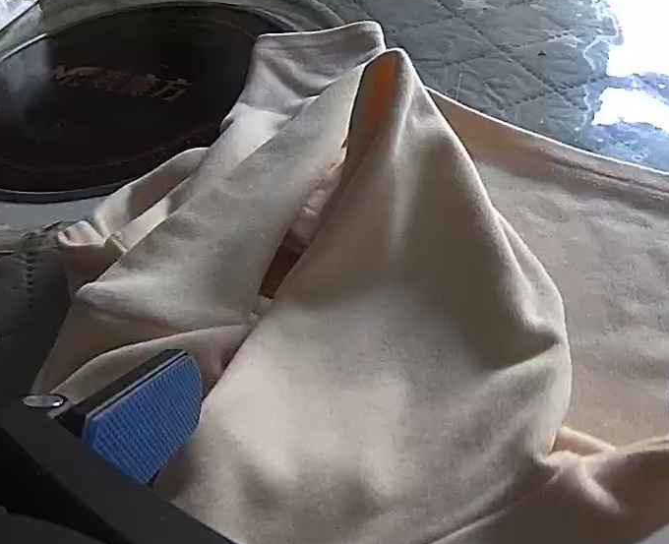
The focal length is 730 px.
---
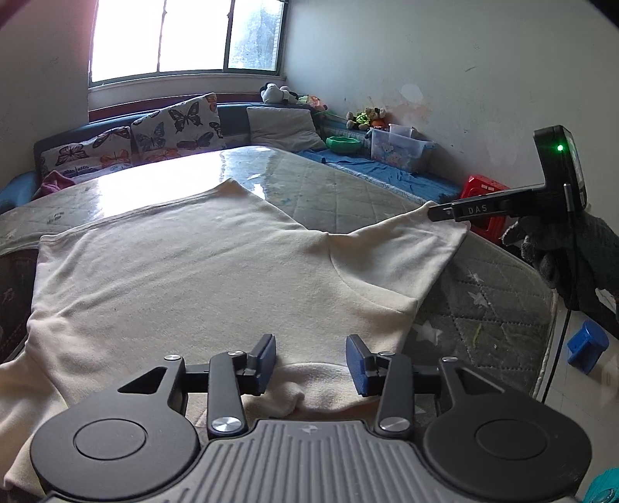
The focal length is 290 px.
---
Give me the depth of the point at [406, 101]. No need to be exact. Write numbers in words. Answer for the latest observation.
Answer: one hundred eighty-six centimetres
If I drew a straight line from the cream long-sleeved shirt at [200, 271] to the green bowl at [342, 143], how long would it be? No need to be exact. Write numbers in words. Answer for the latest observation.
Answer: two hundred two centimetres
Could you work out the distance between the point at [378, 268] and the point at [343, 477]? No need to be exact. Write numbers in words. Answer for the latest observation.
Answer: twenty-two centimetres
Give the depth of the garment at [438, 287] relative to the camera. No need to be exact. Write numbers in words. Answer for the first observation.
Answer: twenty-four centimetres
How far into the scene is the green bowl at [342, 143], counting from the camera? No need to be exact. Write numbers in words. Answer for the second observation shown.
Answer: one hundred ninety-seven centimetres
